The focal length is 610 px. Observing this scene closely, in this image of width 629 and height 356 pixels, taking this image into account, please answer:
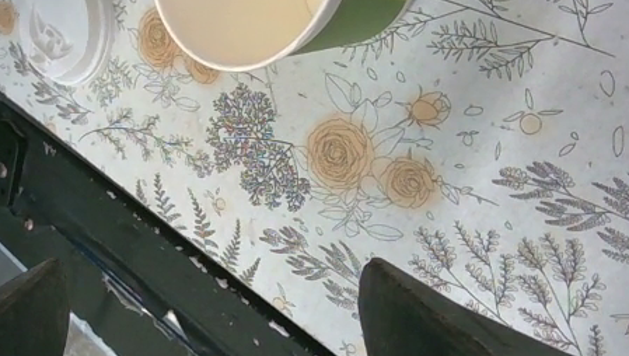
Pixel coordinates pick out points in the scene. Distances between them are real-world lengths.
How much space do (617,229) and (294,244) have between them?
164 mm

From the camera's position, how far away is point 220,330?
404mm

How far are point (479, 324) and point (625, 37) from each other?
211mm

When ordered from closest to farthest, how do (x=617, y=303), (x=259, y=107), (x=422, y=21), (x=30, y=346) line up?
(x=30, y=346), (x=617, y=303), (x=422, y=21), (x=259, y=107)

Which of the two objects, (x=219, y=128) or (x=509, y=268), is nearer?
(x=509, y=268)

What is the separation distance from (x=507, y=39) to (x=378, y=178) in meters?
0.092

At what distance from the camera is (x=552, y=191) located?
294 mm

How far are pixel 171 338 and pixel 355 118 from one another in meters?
0.212

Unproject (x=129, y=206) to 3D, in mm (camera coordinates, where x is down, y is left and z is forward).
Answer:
(21, 136, 430)

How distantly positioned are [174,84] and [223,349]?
0.182 meters

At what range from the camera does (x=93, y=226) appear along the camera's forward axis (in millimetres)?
452

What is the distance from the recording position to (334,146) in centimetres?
34.3

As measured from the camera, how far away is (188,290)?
0.413m

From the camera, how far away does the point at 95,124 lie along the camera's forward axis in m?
0.434

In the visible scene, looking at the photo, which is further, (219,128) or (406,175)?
(219,128)

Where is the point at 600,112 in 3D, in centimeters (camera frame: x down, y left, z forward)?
(-2.7, -11.9, 28.0)

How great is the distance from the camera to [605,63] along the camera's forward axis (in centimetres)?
27.6

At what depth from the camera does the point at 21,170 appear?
48.6 cm

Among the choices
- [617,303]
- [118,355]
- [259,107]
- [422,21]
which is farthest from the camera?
[118,355]

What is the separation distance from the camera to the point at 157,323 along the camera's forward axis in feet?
1.406

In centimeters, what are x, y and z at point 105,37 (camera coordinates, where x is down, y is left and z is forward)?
(-10.0, 14.8, 41.3)

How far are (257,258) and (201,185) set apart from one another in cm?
6.1

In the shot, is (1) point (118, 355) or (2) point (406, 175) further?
(1) point (118, 355)
